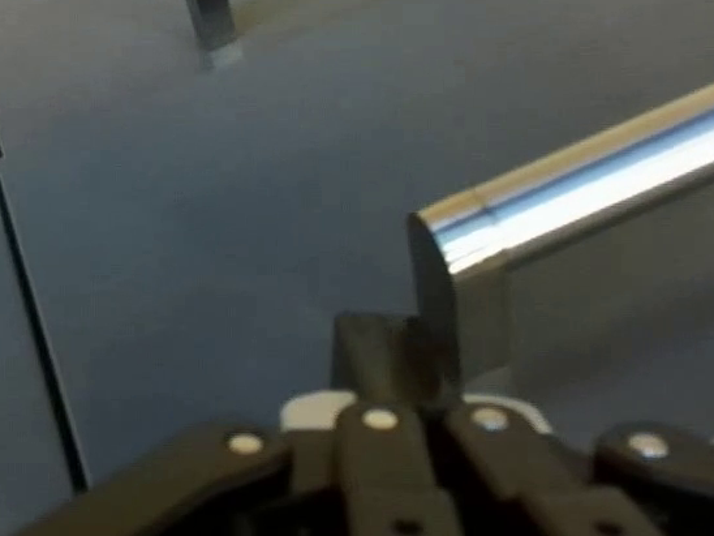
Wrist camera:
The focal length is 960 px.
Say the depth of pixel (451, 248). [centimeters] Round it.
15 centimeters from the camera.
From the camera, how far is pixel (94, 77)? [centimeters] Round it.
About 29 centimeters.
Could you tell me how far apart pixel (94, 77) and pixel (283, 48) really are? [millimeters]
Best guess: 63 millimeters.
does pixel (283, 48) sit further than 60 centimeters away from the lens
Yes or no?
no
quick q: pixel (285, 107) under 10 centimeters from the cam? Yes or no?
no
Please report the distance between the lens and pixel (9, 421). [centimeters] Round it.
20 centimeters or so.
